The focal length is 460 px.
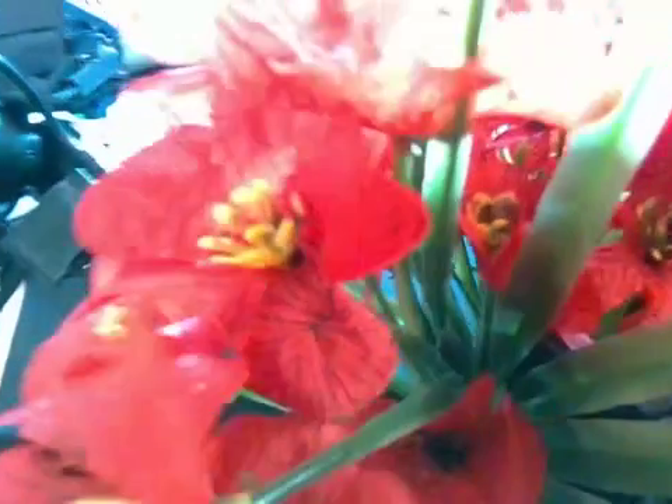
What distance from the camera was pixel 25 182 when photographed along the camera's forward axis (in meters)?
0.27

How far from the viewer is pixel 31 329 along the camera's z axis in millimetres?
500

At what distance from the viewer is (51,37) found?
298mm

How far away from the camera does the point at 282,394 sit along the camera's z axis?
7.5 cm

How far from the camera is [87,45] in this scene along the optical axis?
0.31 meters

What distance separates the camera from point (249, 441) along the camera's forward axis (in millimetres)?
71
